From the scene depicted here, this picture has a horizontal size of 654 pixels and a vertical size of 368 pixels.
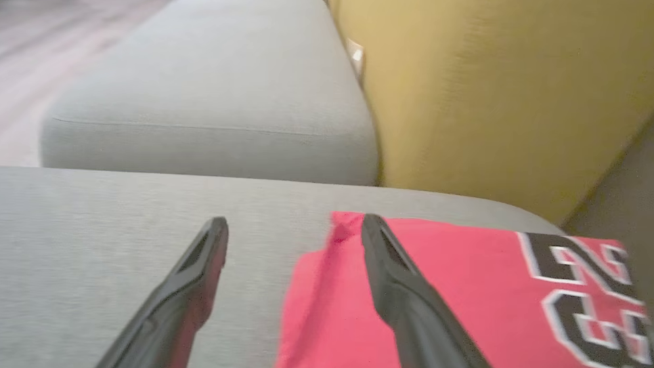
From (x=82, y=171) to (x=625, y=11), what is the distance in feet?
1.97

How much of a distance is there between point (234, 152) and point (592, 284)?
1.412ft

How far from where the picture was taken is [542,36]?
15.12 inches

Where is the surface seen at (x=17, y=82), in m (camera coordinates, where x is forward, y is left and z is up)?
(1.224, 1.264, 0.423)

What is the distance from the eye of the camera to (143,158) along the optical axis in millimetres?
480

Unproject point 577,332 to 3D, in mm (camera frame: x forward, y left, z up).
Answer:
(175, -127, -75)

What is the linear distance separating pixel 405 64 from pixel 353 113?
10.8cm

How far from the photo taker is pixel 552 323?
177 millimetres

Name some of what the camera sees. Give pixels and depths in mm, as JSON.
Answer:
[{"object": "grey fabric cushion", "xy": [26, 268], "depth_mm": 210}]

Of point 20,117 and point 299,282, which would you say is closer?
point 299,282

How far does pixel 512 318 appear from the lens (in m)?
0.18

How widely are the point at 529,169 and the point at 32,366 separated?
56.9 centimetres

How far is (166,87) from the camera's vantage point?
1.719ft

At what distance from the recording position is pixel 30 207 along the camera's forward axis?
0.26 metres

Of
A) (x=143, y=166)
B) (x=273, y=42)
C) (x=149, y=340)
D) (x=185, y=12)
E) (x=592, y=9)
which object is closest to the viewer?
(x=149, y=340)

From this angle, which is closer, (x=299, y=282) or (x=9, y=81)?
(x=299, y=282)

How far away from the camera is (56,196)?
282 mm

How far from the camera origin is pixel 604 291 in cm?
20.0
